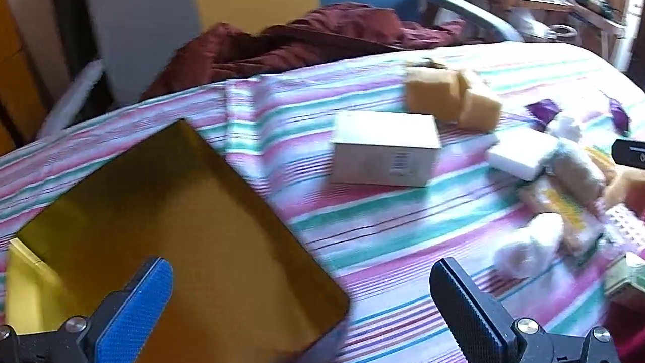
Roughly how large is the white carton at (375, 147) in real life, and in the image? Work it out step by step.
Physical size ≈ 9.6 cm
Opposite edges: (332, 145), (438, 152)
Size in pixels = √((438 − 332)² + (152 − 145)²) = 106 px
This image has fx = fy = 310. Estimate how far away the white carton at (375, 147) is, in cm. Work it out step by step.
Distance from the camera = focal length × physical size / size in pixels = 310 × 9.6 / 106 = 28.1 cm
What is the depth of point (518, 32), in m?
0.89
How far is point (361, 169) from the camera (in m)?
0.28
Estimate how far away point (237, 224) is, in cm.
28.4
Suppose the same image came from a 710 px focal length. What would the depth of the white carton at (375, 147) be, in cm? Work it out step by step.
Distance from the camera = focal length × physical size / size in pixels = 710 × 9.6 / 106 = 64.3 cm
